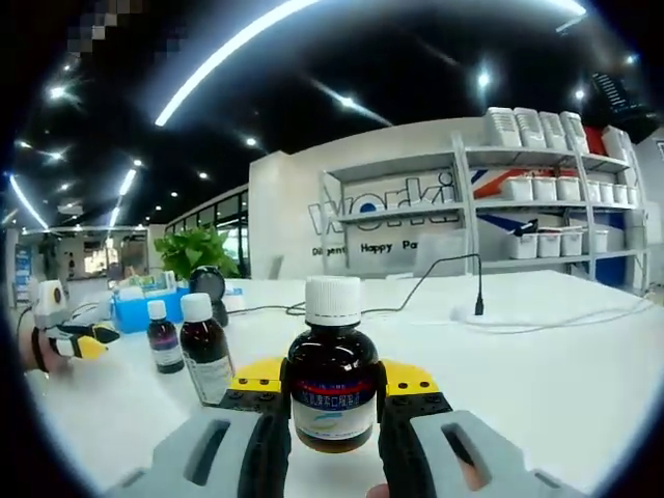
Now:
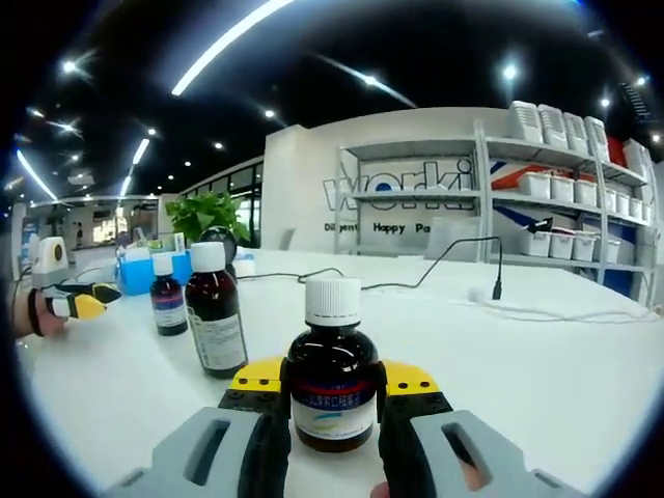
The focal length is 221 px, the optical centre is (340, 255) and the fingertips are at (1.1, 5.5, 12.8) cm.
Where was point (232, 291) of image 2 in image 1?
[220, 336]
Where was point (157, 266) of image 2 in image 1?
[151, 310]
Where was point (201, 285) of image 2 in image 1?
[193, 332]
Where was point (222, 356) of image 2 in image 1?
[217, 392]
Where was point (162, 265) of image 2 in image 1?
[156, 309]
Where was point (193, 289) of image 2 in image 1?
[186, 336]
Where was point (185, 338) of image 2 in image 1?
[182, 376]
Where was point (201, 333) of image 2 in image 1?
[197, 374]
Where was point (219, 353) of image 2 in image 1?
[215, 390]
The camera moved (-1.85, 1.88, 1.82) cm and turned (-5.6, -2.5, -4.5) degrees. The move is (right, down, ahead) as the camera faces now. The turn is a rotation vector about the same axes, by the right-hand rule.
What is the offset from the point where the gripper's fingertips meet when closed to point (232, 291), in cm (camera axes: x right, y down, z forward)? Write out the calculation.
Match in image 1: (220, 336)
Lens distortion: too large to triangulate
Estimated depth: about 15.9 cm
Right of the camera: about -8.7 cm
Down from the camera: about 2.8 cm
Offset = (right, down, depth) - fingertips = (-8.7, 2.8, 15.9) - (1.1, 5.5, 12.8) = (-9.8, -2.7, 3.1) cm
Would the fingertips close on that exact spot? no
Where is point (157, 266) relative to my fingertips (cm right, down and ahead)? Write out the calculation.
Match in image 1: (151, 310)
Lens distortion: too large to triangulate
Estimated depth: about 20.1 cm
Right of the camera: about -22.6 cm
Down from the camera: about 1.3 cm
Offset = (right, down, depth) - fingertips = (-22.6, 1.3, 20.1) - (1.1, 5.5, 12.8) = (-23.7, -4.2, 7.3) cm
Would the fingertips close on that exact spot? no
